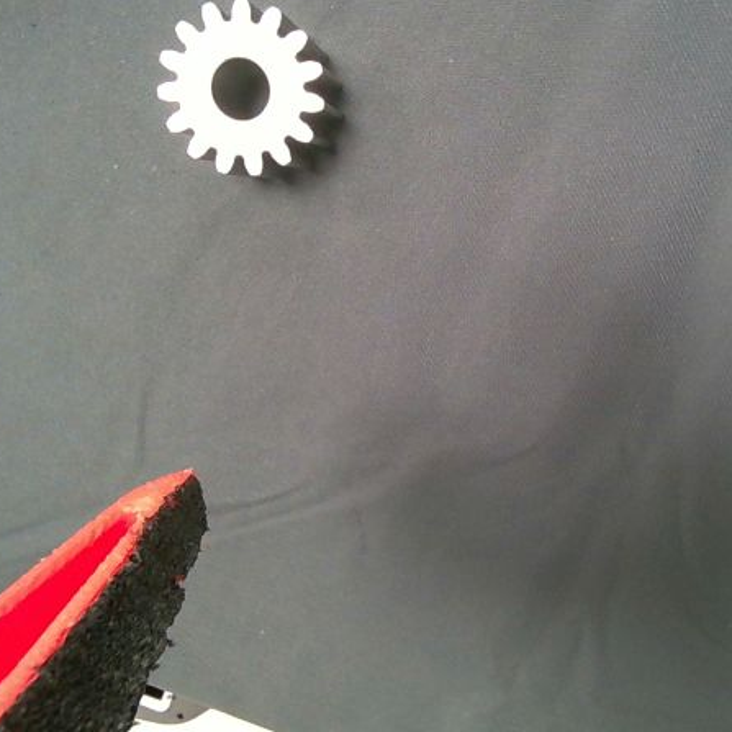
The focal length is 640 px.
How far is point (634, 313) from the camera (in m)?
0.189
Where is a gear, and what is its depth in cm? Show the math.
Location: (244, 92)
Edges: (190, 129), (308, 38)
Apparent size = √((308 - 190)² + (129 - 38)²) = 149 px
Real size ≈ 3.7 cm
Distance = focal length × real size / apparent size = 640 × 3.7 / 149 = 15.9 cm
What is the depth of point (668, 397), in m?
0.194
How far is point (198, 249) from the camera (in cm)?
18.7
